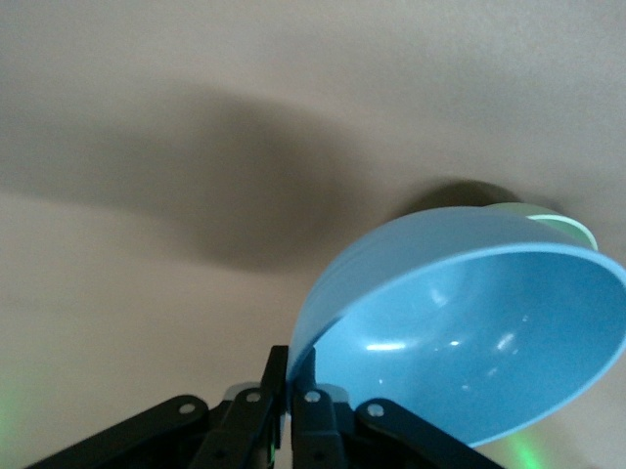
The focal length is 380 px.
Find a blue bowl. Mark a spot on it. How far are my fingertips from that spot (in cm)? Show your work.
Where the fingertips would meet: pixel (292, 381), depth ≈ 16.4 cm
Blue bowl: pixel (479, 318), depth ≈ 18.2 cm
Ahead = object depth − fingertip depth = 18.2 − 16.4 = 1.8 cm
Right of the fingertips ≈ 8.9 cm
Down from the fingertips ≈ -2.4 cm
Straight-line distance = √(ahead² + right² + down²) = √(1.8² + 8.9² + (-2.4)²) = 9.4 cm
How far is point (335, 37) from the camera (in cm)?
22.4
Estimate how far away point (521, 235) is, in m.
0.106
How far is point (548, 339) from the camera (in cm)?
16.2
